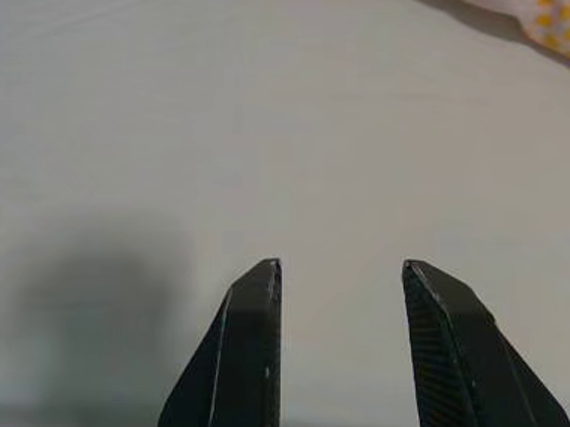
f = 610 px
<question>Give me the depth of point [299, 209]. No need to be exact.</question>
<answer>278 mm</answer>
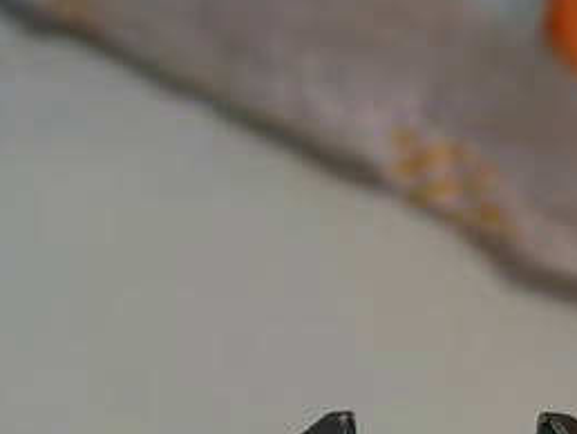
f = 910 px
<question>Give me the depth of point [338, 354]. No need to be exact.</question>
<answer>301 mm</answer>
